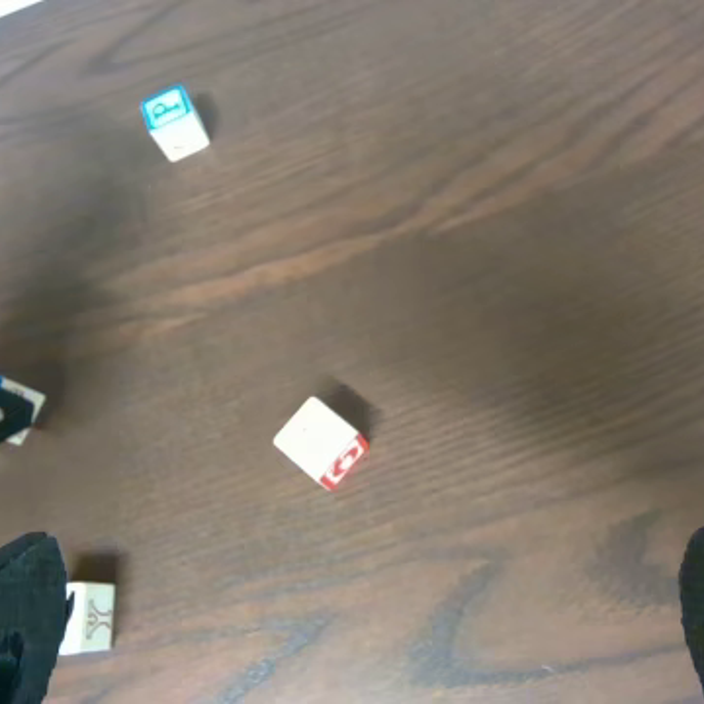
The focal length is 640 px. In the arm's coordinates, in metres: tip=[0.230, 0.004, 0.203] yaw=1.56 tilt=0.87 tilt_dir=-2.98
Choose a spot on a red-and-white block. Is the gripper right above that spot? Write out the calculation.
Red-and-white block: at (319, 440)
Spot straight below the gripper: (460, 618)
Gap right in the image ≈ -0.060 m
Gap up in the image ≈ 0.077 m
Image right, in the arm's axes = (cos(yaw), sin(yaw)) = (cos(1.56), sin(1.56)) = (0.011, 1.000)
Image up, in the arm's axes = (-sin(yaw), cos(yaw)) = (-1.000, 0.011)
Move = gap right * image right + gap up * image up = -0.060 * (0.011, 1.000) + 0.077 * (-1.000, 0.011) = (-0.078, -0.059) m
Target = tip + move = (0.230, 0.004) + (-0.078, -0.059) = (0.152, -0.055) m
Length of the move = sqrt((-0.078)^2 + (-0.059)^2) = 0.098 m
Lined up (within 0.02 m)? 0.098 >= 0.02, so no
